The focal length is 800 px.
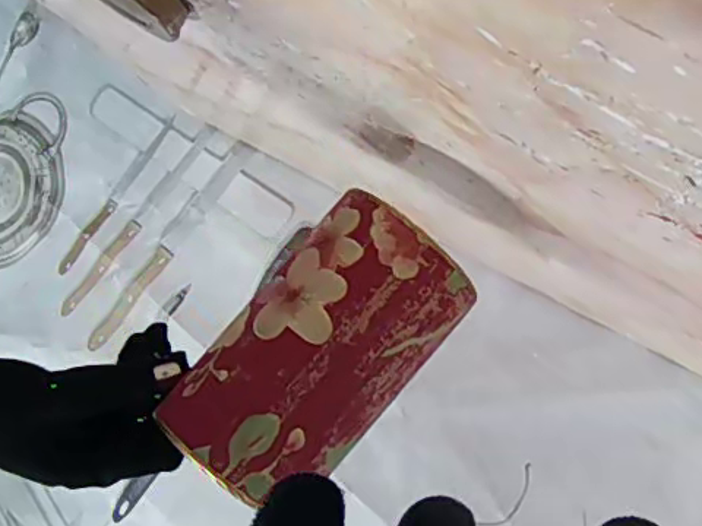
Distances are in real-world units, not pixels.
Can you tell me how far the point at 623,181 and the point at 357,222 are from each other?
15.8cm

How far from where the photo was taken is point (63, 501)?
2.739 ft

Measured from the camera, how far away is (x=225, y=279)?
867mm

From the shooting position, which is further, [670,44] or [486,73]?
[486,73]

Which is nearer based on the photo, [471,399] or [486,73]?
[486,73]

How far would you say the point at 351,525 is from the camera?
64.7cm

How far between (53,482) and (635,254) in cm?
32.2

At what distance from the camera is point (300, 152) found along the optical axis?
29.75 inches

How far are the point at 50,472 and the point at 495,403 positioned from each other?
1.173 ft

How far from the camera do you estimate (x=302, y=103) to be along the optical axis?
0.549m

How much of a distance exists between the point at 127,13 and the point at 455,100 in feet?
0.824

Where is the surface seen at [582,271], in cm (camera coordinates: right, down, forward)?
(14.4, 0.6, 49.3)

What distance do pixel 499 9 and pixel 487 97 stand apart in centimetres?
7.4

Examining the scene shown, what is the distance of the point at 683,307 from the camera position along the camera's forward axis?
42.6cm

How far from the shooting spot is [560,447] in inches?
23.54

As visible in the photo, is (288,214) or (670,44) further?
(288,214)

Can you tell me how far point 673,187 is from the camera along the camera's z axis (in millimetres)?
282

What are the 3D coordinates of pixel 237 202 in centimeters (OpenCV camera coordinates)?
(-12.6, -6.5, 91.9)

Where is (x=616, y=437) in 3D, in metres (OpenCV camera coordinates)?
(0.200, 0.131, 0.581)

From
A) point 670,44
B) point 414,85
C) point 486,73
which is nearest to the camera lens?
point 670,44

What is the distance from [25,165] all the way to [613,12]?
1085mm

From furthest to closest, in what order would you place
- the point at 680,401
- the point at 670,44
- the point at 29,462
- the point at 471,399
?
the point at 471,399
the point at 680,401
the point at 29,462
the point at 670,44

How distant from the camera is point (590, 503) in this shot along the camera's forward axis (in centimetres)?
56.7
